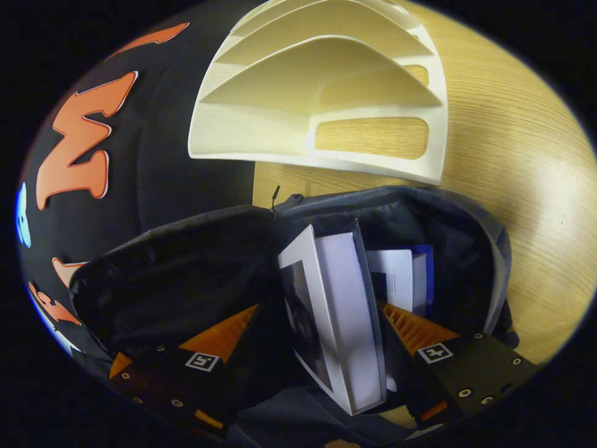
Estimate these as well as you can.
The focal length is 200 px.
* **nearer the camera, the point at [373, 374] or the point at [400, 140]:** the point at [373, 374]
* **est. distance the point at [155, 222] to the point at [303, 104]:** 0.445 m
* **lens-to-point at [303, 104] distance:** 0.218 m
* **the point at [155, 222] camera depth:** 0.408 m
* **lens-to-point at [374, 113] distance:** 0.166 m
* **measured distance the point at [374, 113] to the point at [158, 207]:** 0.488 m
